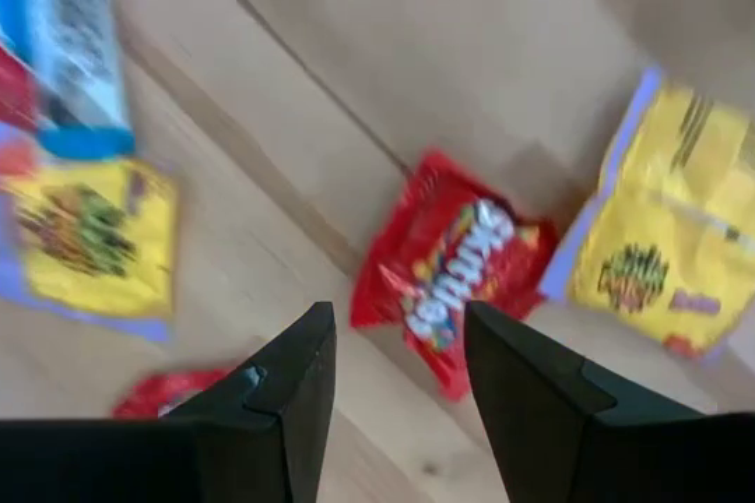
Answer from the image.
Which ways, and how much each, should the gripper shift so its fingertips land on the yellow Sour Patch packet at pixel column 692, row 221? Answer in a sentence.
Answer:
The move is 9.9cm right, 1.1cm up and 4.9cm forward.
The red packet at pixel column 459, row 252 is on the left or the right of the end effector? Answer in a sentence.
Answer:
I'd say right.
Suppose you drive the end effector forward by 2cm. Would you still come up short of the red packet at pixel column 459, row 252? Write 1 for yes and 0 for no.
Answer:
1
